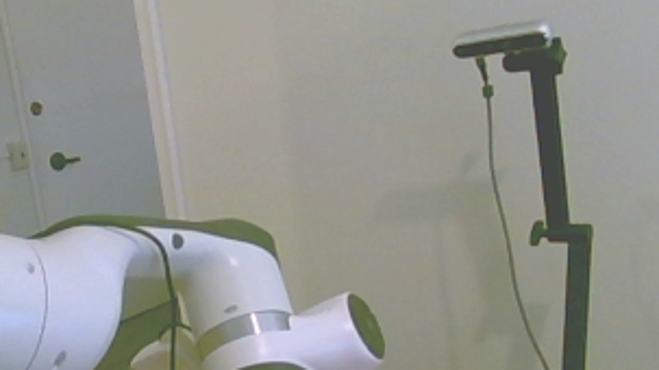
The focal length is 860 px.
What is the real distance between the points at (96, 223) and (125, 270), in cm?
5.1
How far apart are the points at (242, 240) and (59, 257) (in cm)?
24.2
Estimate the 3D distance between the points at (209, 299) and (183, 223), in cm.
7.0
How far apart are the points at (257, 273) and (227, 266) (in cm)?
2.8
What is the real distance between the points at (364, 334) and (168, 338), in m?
0.218
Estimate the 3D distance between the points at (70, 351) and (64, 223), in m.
0.129
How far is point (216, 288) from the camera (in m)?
0.755
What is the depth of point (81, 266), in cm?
58.0
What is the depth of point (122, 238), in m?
0.657
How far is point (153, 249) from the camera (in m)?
0.703
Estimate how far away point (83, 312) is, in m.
0.563
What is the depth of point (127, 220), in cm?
68.5
